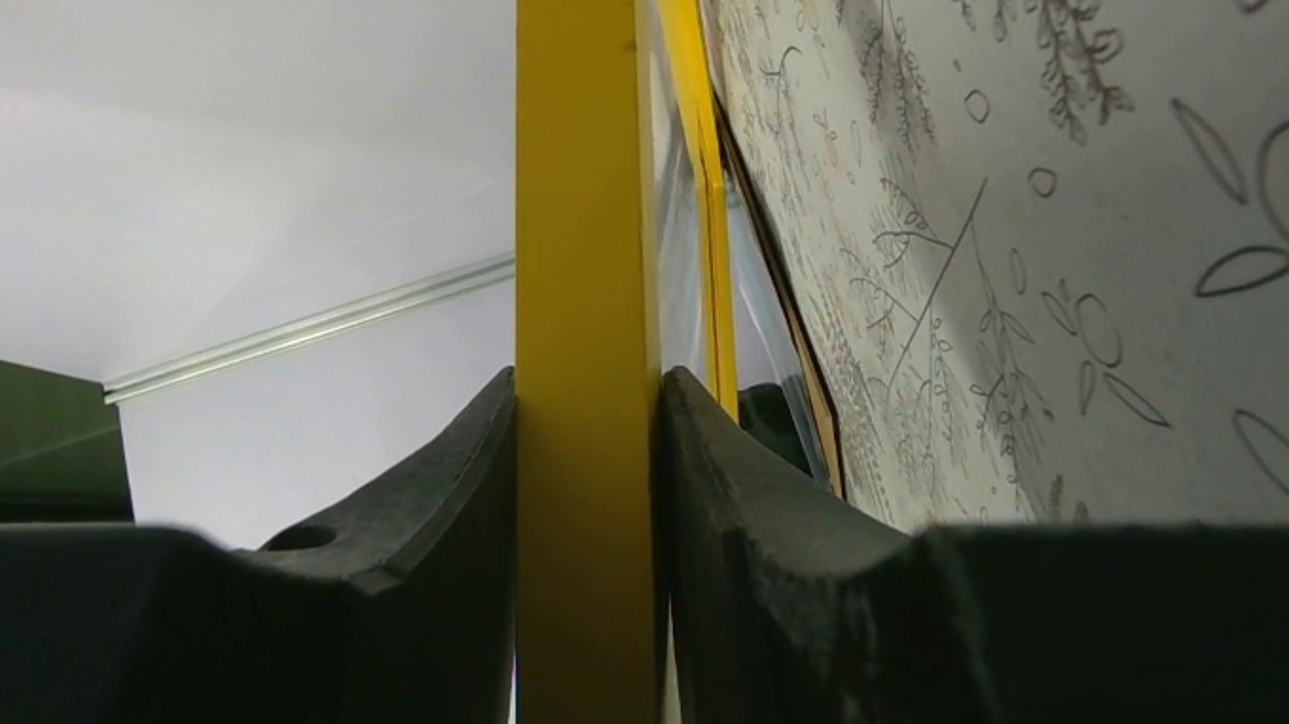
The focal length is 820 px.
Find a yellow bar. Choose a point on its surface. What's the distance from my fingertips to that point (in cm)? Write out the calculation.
Where the fingertips would meet: at (594, 379), depth ≈ 14.9 cm
Yellow bar: at (588, 336), depth ≈ 11.5 cm
Forward = object depth - fingertip depth = 11.5 - 14.9 = -3.4 cm
Right of the fingertips ≈ -0.1 cm
Down from the fingertips ≈ -1.0 cm
Straight-line distance = sqrt(forward^2 + right^2 + down^2) = sqrt((-3.4)^2 + (-0.1)^2 + (-1.0)^2) = 3.5 cm
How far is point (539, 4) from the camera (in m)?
0.124
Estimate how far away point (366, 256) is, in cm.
101.4
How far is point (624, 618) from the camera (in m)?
0.108
